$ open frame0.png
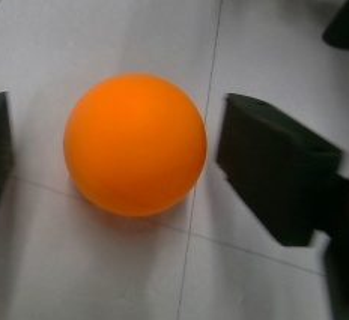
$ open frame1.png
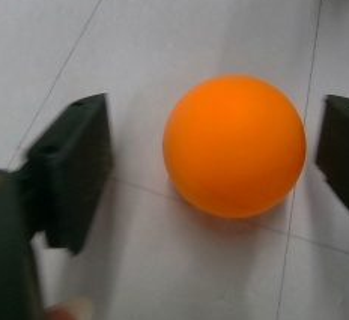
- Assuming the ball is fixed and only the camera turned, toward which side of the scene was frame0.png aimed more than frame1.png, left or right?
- right
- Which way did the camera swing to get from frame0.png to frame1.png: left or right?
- left
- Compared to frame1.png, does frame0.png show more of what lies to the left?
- no
